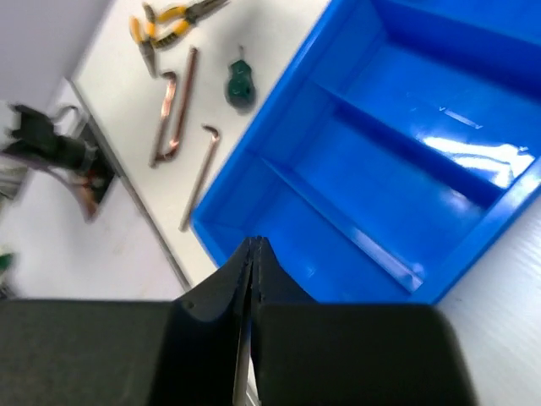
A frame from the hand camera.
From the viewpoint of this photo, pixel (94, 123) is 665 mm away.
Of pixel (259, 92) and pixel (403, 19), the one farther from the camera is pixel (259, 92).
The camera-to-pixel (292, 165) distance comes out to 348 mm.
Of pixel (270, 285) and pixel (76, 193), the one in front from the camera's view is pixel (270, 285).
